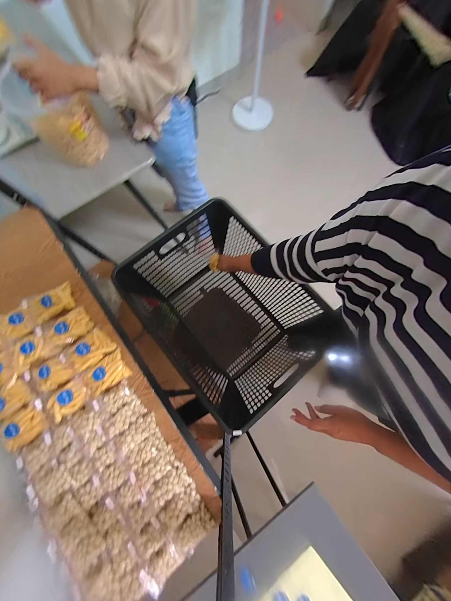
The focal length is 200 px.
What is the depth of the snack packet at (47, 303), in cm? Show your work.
Edges: (28, 314), (72, 294)
Real size ~ 11.6 cm
Size in pixels = sqrt((72 - 28)**2 + (314 - 294)**2) = 48 px
Distance from the camera = focal length * real size / size in pixels = 200 * 11.6 / 48 = 48.3 cm
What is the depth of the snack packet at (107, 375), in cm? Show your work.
Edges: (85, 386), (124, 362)
Real size ~ 10.3 cm
Size in pixels = sqrt((124 - 85)**2 + (386 - 362)**2) = 46 px
Distance from the camera = focal length * real size / size in pixels = 200 * 10.3 / 46 = 44.8 cm
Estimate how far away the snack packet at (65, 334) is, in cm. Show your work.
Edges: (43, 351), (91, 320)
Real size ~ 13.4 cm
Size in pixels = sqrt((91 - 43)**2 + (351 - 320)**2) = 57 px
Distance from the camera = focal length * real size / size in pixels = 200 * 13.4 / 57 = 47.0 cm
